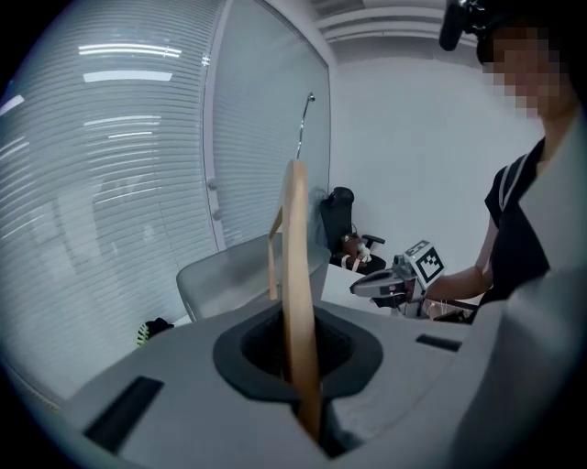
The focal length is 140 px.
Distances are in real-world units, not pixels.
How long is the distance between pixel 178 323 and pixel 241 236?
1.379ft

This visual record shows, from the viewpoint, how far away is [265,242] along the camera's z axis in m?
0.493

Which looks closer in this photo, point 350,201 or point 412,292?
point 412,292

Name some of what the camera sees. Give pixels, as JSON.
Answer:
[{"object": "container", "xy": [229, 275]}, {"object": "hanger", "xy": [296, 266]}]

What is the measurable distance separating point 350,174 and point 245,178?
1.089m

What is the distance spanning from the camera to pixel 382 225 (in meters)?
1.300

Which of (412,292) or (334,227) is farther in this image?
(334,227)

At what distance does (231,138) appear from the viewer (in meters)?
0.430

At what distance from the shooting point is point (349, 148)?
1140mm

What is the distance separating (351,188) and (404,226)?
0.688 meters

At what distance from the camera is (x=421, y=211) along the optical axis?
107.1 cm

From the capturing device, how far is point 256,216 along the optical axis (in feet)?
2.049

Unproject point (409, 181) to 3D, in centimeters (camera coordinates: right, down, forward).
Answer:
(110.5, -48.2, 103.9)

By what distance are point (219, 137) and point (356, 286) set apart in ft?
1.986

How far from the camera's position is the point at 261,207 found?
643 millimetres

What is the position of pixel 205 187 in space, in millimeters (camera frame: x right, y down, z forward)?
(-286, -149, 401)

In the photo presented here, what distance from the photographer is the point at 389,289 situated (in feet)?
0.761
